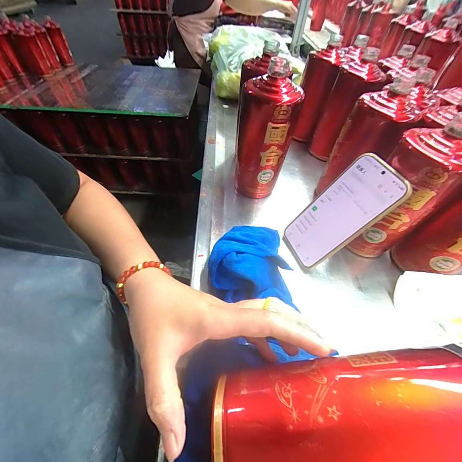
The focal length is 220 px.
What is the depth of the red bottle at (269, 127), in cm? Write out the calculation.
Opposite edges: (283, 57), (242, 195)
True size across the line of sight ~ 22.4 cm
Apparent size = sqrt((283 - 242)**2 + (195 - 57)**2) = 144 px
Depth = focal length * true size / apparent size = 220 * 22.4 / 144 = 34.2 cm
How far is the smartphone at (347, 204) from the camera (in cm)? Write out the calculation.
Opposite edges: (290, 253), (397, 172)
True size across the line of sight ~ 17.4 cm
Apparent size = sqrt((397 - 290)**2 + (253 - 172)**2) = 134 px
Depth = focal length * true size / apparent size = 220 * 17.4 / 134 = 28.6 cm
